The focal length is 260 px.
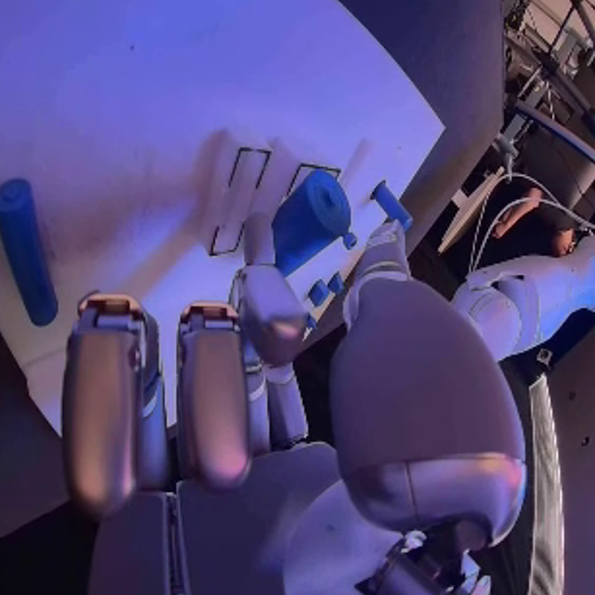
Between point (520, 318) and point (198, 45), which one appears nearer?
point (198, 45)

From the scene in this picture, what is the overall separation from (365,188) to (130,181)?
192 mm

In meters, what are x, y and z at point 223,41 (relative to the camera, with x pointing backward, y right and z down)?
(-0.076, -0.028, -0.075)

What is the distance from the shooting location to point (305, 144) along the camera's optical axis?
0.464 ft

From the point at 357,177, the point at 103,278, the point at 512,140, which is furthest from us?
the point at 512,140

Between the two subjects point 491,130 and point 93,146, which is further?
point 491,130

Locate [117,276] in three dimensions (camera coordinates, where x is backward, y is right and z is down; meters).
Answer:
(-0.112, -0.090, -0.008)

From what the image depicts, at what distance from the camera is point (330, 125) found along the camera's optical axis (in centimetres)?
14.3

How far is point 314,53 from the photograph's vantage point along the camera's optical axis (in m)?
0.102

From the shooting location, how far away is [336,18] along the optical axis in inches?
3.71

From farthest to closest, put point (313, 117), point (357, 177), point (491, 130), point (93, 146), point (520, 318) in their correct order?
1. point (491, 130)
2. point (520, 318)
3. point (357, 177)
4. point (313, 117)
5. point (93, 146)

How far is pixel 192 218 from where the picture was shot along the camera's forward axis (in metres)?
0.125

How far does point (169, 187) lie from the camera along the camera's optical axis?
4.08 inches

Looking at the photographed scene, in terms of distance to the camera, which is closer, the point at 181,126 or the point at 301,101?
the point at 181,126

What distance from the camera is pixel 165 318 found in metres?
0.161

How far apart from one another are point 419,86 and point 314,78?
0.121 metres

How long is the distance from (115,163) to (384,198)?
21.3 centimetres

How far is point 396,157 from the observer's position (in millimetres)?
226

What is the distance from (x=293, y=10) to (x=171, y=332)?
17.2 centimetres

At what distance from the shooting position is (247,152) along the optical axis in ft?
0.351

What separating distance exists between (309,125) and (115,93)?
0.323ft

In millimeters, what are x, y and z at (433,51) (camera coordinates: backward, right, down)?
(-152, 105, -155)

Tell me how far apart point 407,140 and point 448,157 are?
0.672ft
